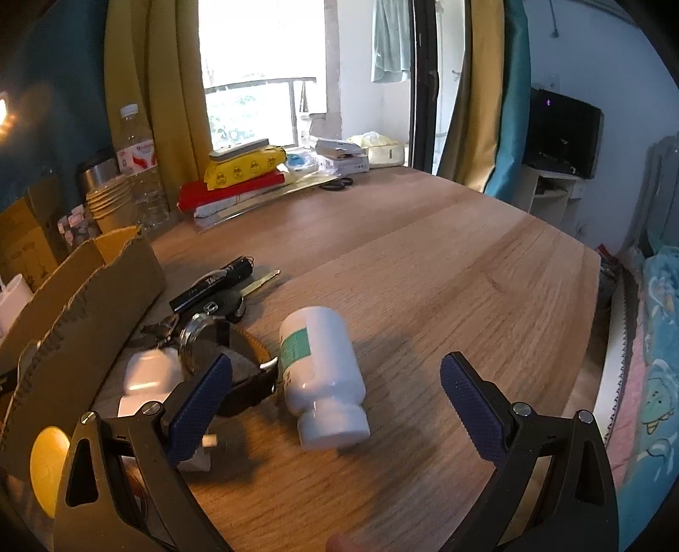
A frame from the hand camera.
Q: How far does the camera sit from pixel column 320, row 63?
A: Approx. 65.1 inches.
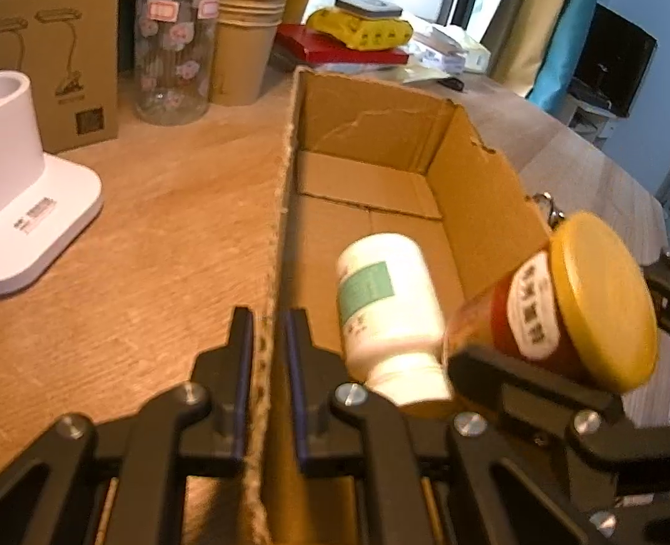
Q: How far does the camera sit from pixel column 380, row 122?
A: Approx. 10.2 inches.
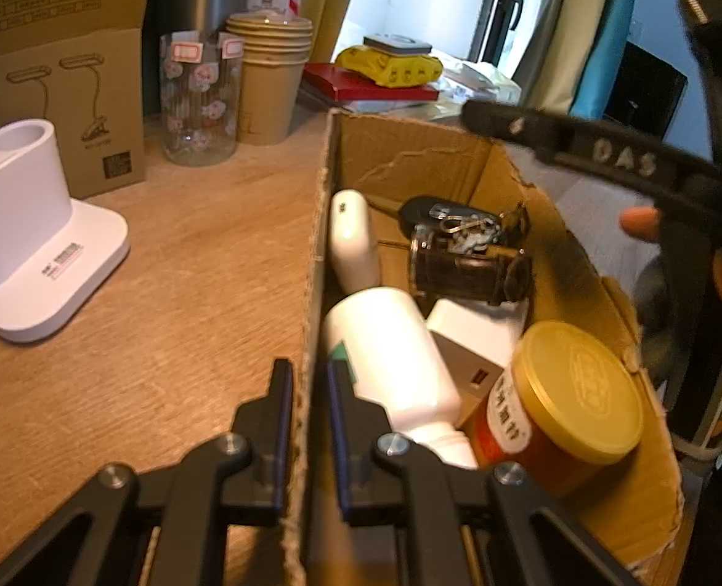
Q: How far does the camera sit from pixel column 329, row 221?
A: Approx. 7.2 inches.
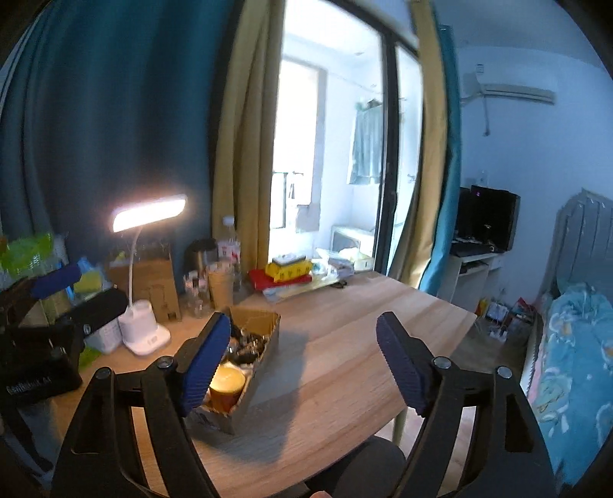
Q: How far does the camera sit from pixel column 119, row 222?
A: Approx. 10.4 inches.
